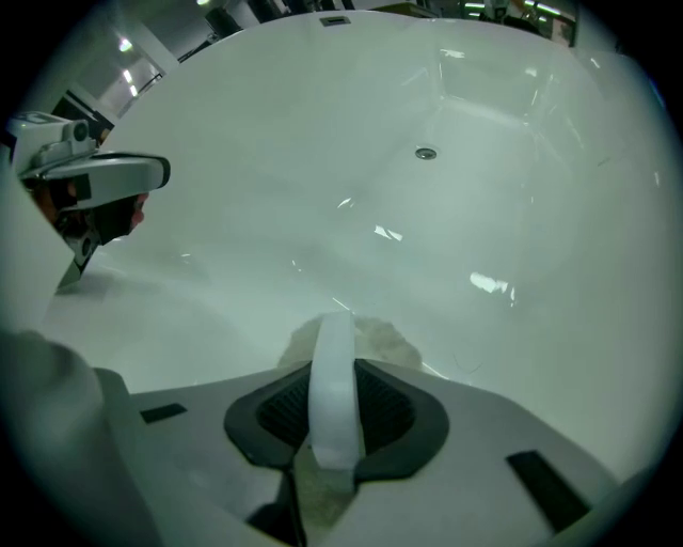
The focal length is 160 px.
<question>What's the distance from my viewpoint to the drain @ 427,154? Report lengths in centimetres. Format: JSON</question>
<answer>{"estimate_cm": 37.4}</answer>
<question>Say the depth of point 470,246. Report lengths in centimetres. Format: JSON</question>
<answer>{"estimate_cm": 26.3}</answer>
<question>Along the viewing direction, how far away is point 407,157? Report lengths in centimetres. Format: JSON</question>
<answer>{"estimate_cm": 39.2}</answer>
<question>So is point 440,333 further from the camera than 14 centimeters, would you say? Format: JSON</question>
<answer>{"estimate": true}</answer>
